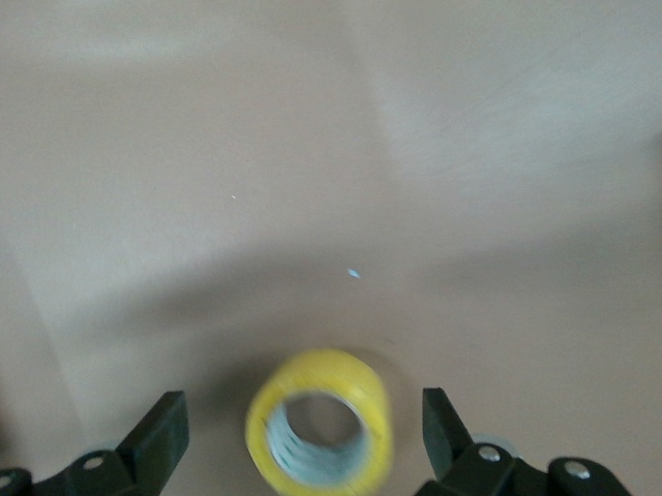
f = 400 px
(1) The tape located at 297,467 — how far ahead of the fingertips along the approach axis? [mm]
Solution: 130
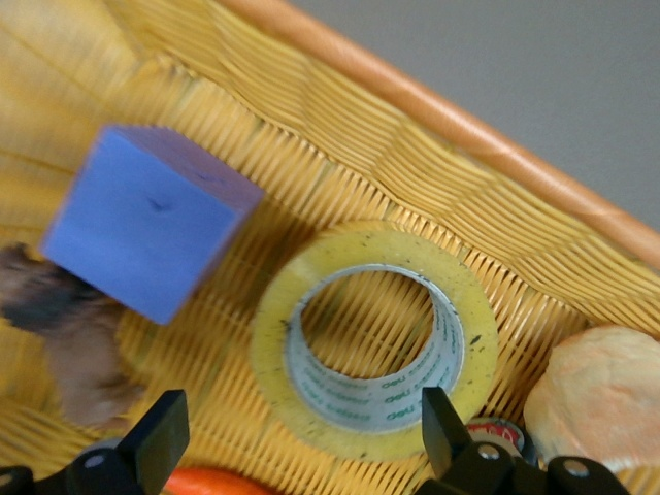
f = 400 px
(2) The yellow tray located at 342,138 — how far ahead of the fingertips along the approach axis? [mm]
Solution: 36
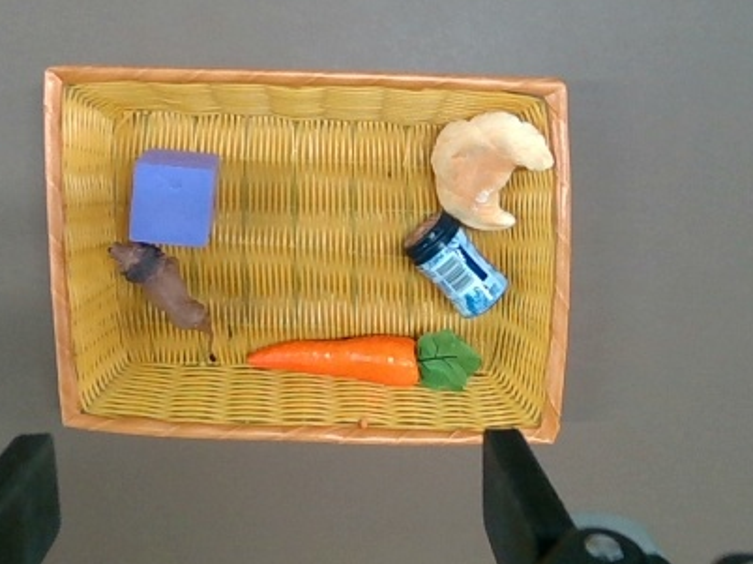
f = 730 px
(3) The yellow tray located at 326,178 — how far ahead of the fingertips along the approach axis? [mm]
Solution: 448
